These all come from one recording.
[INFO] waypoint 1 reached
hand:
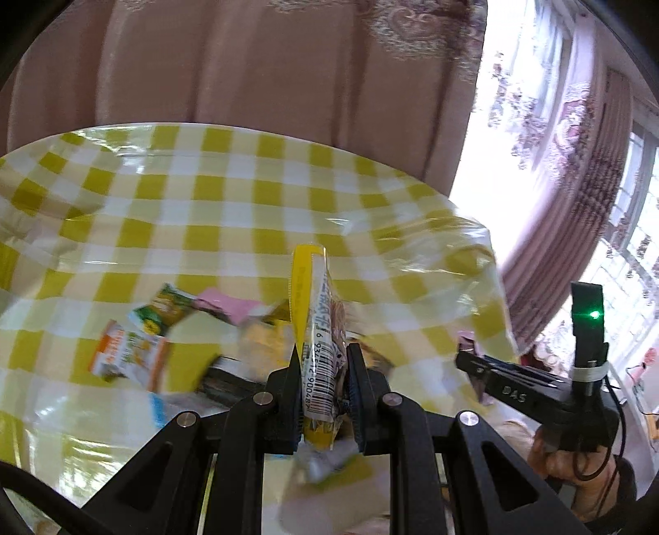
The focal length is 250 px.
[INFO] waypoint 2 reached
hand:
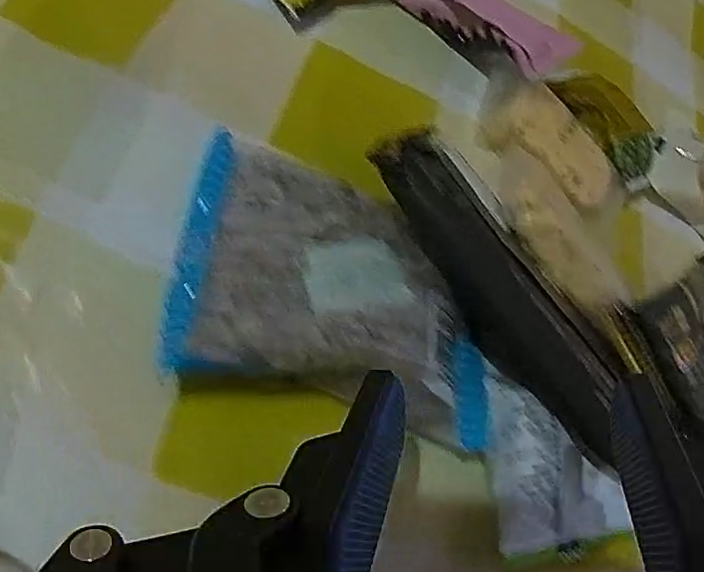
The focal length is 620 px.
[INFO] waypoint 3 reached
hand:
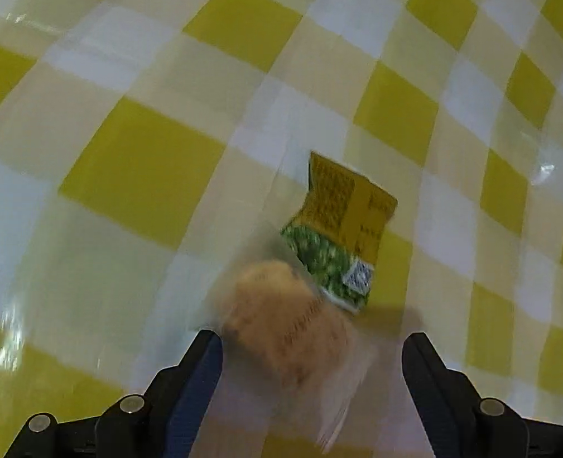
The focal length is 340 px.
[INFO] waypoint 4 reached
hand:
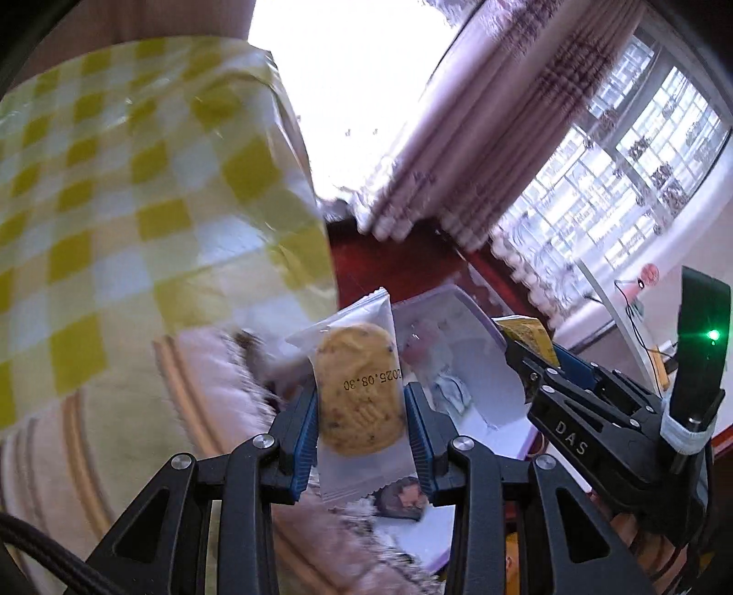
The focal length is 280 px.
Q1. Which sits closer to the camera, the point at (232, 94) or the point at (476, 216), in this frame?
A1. point at (232, 94)

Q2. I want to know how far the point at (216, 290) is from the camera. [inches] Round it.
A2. 8

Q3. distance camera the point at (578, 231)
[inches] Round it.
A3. 50

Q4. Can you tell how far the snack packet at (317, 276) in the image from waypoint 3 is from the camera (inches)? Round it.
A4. 6

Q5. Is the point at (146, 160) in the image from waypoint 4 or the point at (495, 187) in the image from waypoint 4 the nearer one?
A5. point at (146, 160) in the image from waypoint 4

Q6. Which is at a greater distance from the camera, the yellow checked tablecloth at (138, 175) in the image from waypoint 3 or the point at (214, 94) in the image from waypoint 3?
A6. point at (214, 94) in the image from waypoint 3

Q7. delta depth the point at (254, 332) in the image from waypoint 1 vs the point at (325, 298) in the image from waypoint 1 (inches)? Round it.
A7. 6

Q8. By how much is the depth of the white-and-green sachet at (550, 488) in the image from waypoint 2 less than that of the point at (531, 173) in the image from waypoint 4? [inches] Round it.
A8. 39

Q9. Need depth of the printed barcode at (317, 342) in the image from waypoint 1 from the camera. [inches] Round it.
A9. 4

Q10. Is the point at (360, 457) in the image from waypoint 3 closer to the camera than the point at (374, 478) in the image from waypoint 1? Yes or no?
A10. Yes.

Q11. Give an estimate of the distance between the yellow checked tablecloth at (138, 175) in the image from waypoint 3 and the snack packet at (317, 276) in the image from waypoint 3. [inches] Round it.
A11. 3

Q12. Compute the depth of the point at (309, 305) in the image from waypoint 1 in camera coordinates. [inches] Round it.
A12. 4

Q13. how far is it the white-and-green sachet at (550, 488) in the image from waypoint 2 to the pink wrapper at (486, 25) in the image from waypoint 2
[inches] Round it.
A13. 7

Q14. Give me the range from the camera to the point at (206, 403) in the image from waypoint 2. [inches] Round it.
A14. 7

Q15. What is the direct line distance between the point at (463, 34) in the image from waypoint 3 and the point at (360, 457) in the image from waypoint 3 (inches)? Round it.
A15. 11

